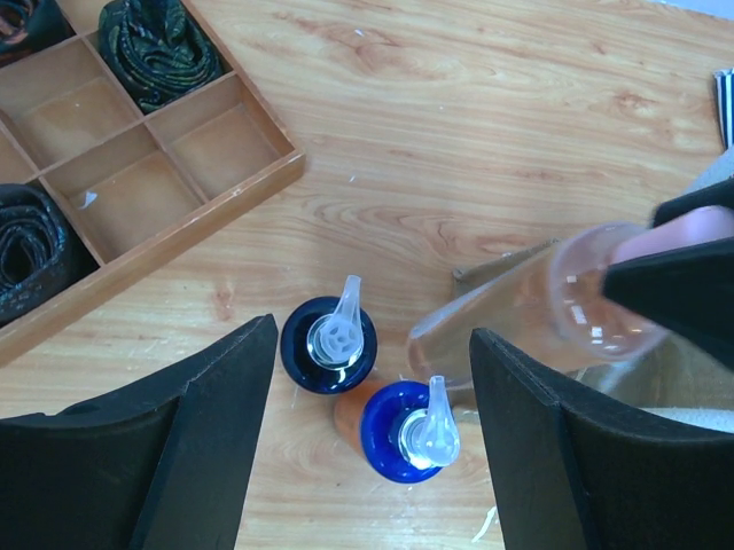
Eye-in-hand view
1. In three-dimensional space, how far apart are the point at (450, 183) and the point at (25, 299)? Answer in centimetres. No need to be exact. Use a full sentence.
The straight-line distance between the point at (450, 183) and the point at (25, 299) is 35 cm.
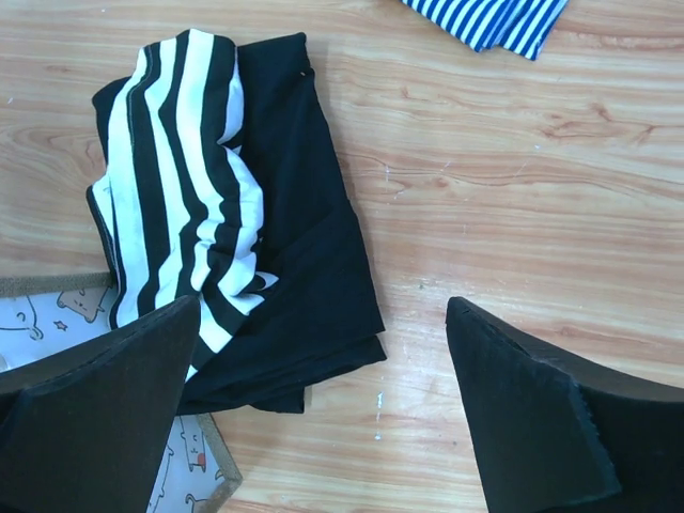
2. In three-dimensional space, how far apart are the point at (518, 59) and the point at (109, 61)? Answer in centimetres. No need to be exact. Use a full sentence.
The straight-line distance between the point at (518, 59) and the point at (109, 61) is 37 cm.
